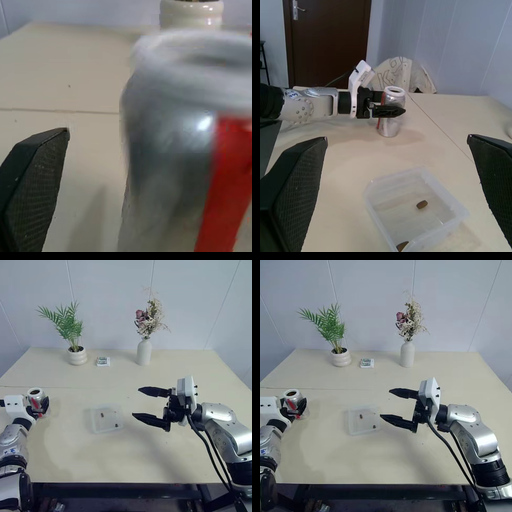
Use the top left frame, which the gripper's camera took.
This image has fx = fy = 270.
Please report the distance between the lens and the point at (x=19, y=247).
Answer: 6.4 cm.
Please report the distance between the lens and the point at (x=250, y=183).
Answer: 6.0 cm.
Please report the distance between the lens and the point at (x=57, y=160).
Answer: 8.9 cm.
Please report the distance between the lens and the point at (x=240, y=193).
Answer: 6.1 cm.
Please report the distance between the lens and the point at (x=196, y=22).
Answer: 40.0 cm.
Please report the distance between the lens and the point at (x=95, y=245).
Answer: 12.1 cm.
